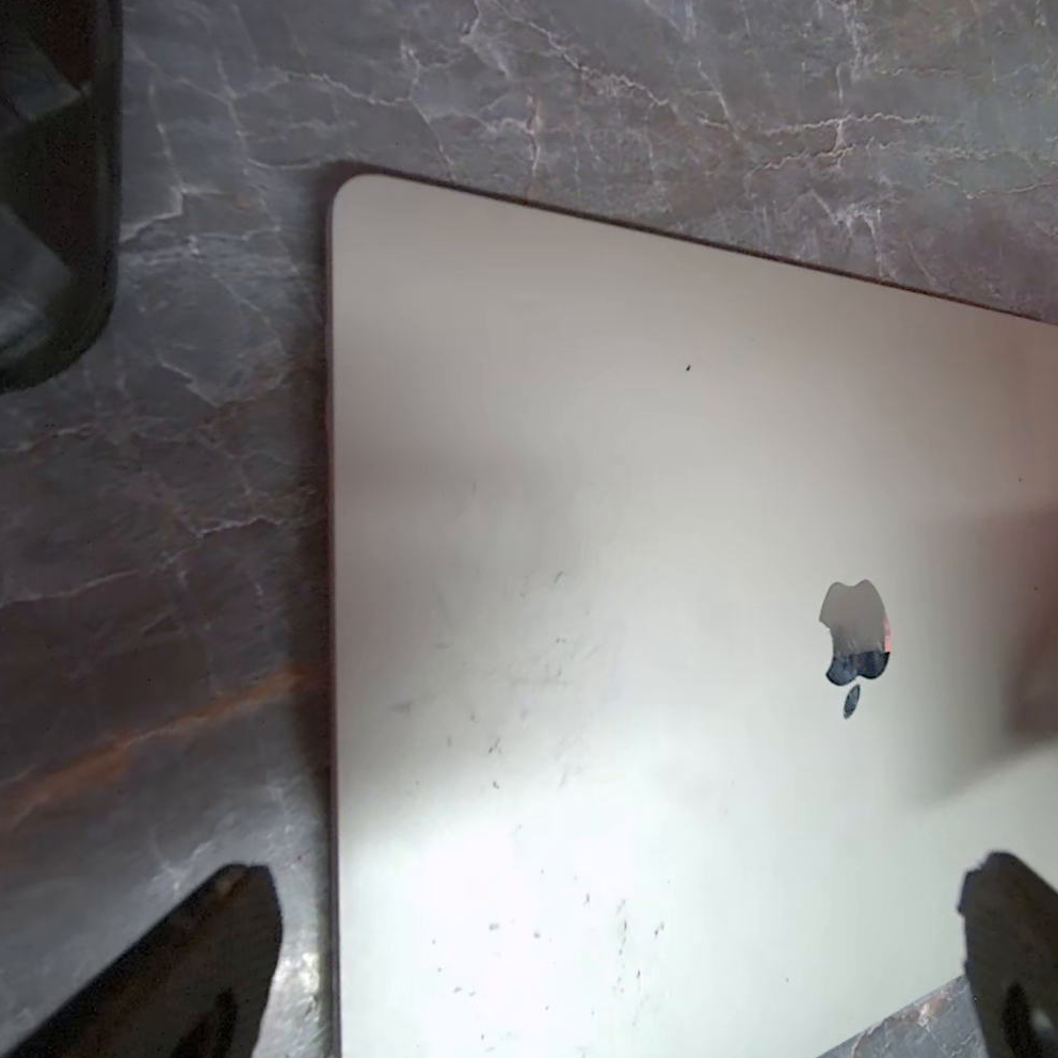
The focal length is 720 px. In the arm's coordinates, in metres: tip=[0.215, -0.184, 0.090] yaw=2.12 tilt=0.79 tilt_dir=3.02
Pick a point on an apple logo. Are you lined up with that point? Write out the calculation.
Apple logo: at (855, 616)
Where the gripper would land if lowered vertically: (440, 771)
Gap right in the picture ≈ 0.133 m
Gap up in the picture ≈ 0.028 m
Picture right, in the arm's axes = (cos(yaw), sin(yaw)) = (cos(2.12), sin(2.12)) = (-0.522, 0.853)
Picture up, in the arm's axes = (-sin(yaw), cos(yaw)) = (-0.853, -0.522)
Move = gap right × picture right + gap up × picture up = 0.133 × (-0.522, 0.853) + 0.028 × (-0.853, -0.522) = (-0.093, 0.099) m
Goal = tip + move = (0.215, -0.184) + (-0.093, 0.099) = (0.122, -0.085) m
Distance to move = √((-0.093)² + 0.099²) = 0.136 m
Lined up (within 0.02 m)? 0.136 ≥ 0.02, so no
